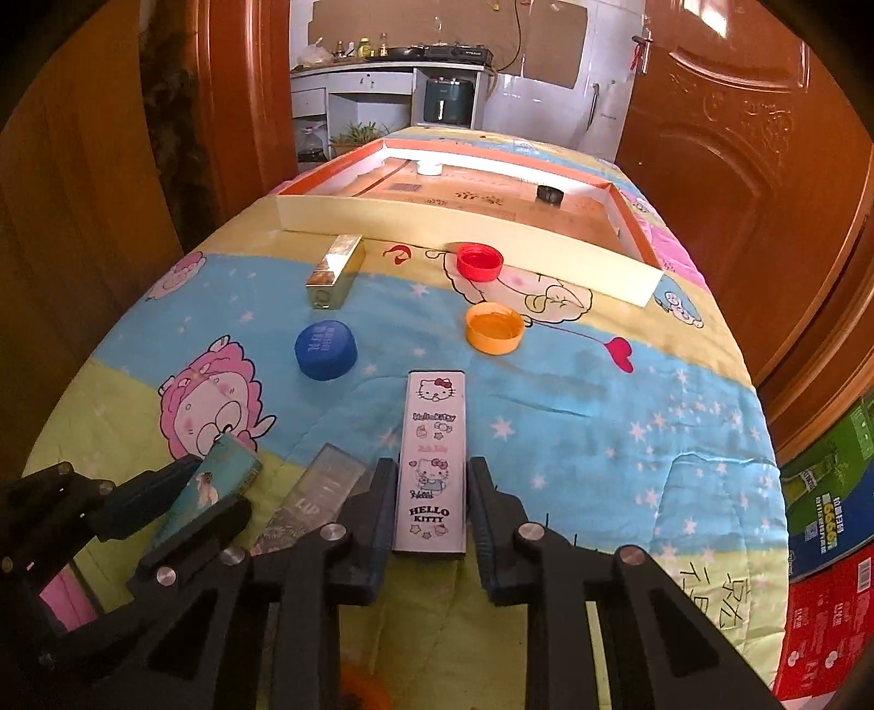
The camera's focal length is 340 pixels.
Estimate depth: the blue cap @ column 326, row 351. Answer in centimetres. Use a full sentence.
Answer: The blue cap @ column 326, row 351 appears at a camera distance of 14.8 centimetres.
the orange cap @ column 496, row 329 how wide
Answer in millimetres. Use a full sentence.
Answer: The orange cap @ column 496, row 329 is roughly 30 millimetres across.
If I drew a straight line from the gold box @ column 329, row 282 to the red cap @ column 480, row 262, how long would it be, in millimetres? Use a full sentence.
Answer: The vector from the gold box @ column 329, row 282 to the red cap @ column 480, row 262 has a length of 101 millimetres.
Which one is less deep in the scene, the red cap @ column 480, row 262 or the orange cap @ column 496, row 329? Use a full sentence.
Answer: When the red cap @ column 480, row 262 and the orange cap @ column 496, row 329 are compared by distance to the camera, the closer is the orange cap.
